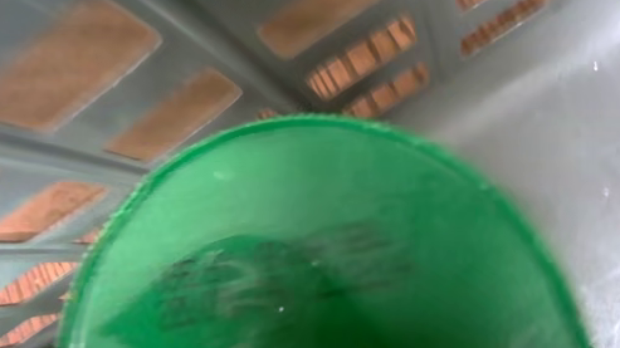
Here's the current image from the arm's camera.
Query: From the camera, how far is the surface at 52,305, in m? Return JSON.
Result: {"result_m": 0.137}
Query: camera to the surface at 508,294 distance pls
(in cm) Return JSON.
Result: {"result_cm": 5.9}
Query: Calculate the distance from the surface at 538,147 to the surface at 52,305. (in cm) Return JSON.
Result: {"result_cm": 16.0}
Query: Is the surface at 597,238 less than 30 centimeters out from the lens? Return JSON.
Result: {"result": true}
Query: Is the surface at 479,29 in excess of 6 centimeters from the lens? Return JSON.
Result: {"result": true}
